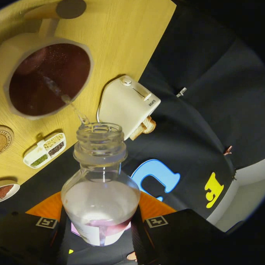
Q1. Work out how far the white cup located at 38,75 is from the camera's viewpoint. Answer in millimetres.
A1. Roughly 128 mm from the viewpoint.

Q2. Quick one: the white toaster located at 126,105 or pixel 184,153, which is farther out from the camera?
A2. The farther one is pixel 184,153.

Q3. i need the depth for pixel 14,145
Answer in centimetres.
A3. It's roughly 19.4 cm from the lens.

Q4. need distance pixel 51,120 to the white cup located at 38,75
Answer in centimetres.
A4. approx 17.1 cm

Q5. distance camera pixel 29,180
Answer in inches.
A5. 17.5 in or so.

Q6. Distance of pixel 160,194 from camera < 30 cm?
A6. No.

